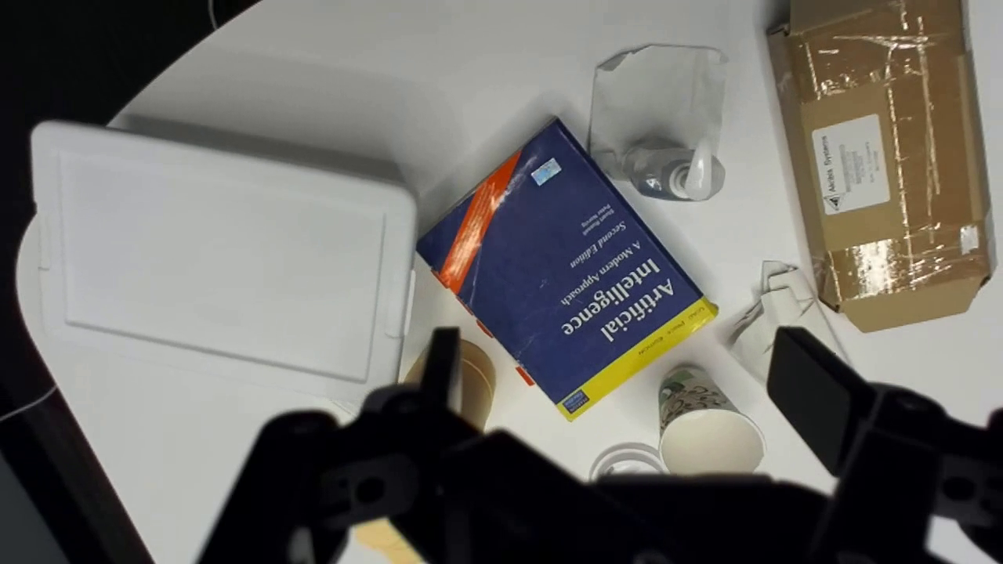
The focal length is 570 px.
Does the white lid @ (228, 257) lie within pixel columns 0 to width / 2? Format: JSON

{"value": "yes"}

If the items were numbered upward starting from the bottom of the picture, which of the white lid @ (228, 257) or the paper cup @ (711, 443) gets the smaller number? Format: JSON

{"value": "the paper cup"}

Mirror the photo across its vertical centre line. From the paper cup @ (711, 443), which way is the white lid @ (228, 257) now, right or left? Format: JSON

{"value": "right"}

